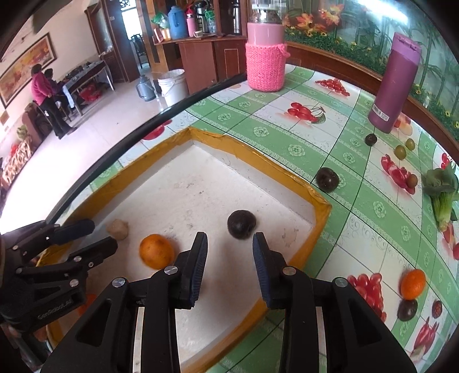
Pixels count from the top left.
Sweeping a ruler's edge top-to-bottom across the picture, which object does it meet first, the red fruit at (362, 280) or the dark fruit at (241, 222)? Answer: the dark fruit
After applying np.flipud to the image, which would appear higher, the dark fruit at (241, 222) or the red fruit at (362, 280)? Answer: the red fruit
Pushing the dark fruit at (241, 222) in a straight line until it touches the red fruit at (362, 280): which way does the dark fruit at (241, 222) travel in the camera's view, right or left? Answer: right
If a robot that mixes up left and right were told to grab the one on the left in this view, which of the dark fruit at (241, 222) or the red fruit at (362, 280) would it grab? Answer: the red fruit
